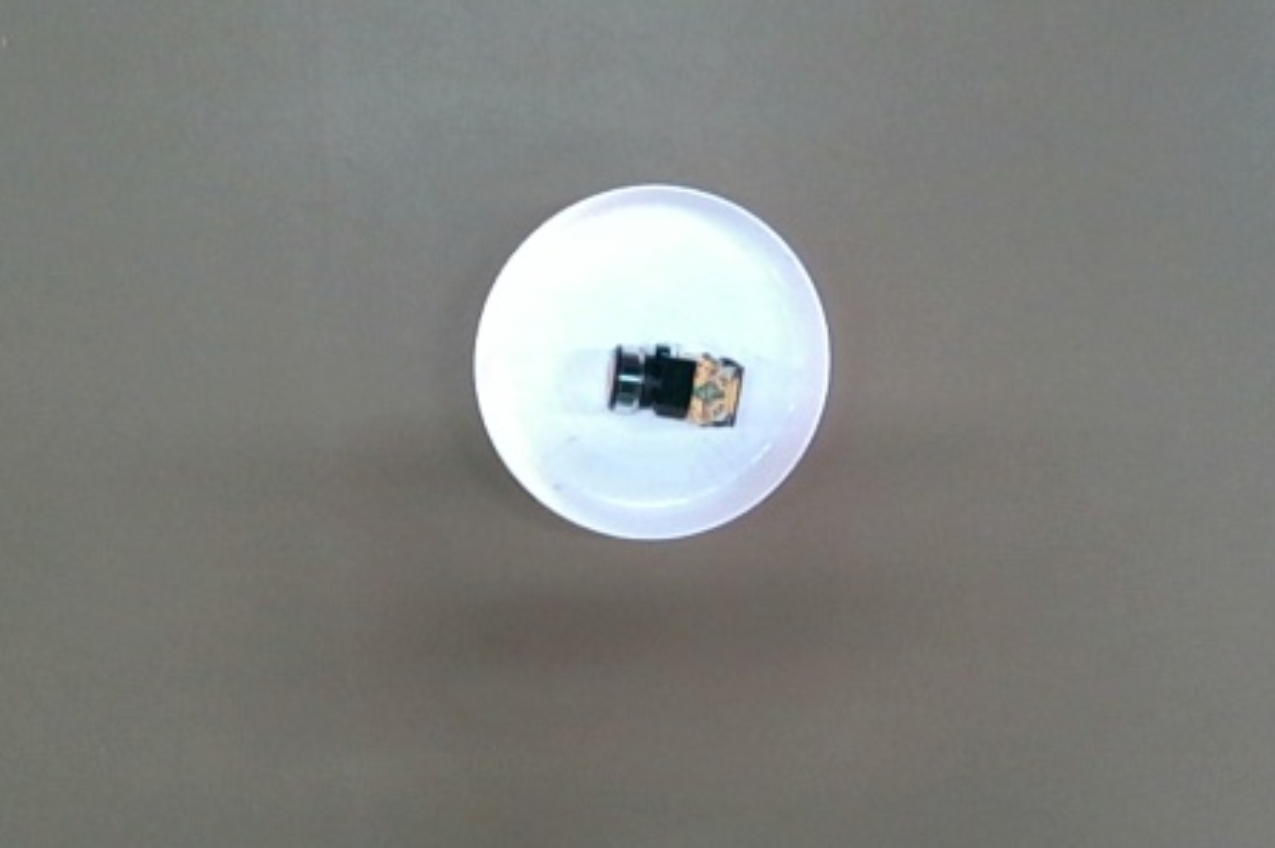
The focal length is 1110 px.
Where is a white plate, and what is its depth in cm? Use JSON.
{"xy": [643, 265], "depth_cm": 58.0}
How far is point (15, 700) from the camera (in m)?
0.643
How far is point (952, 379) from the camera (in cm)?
60.0
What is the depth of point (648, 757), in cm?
65.3
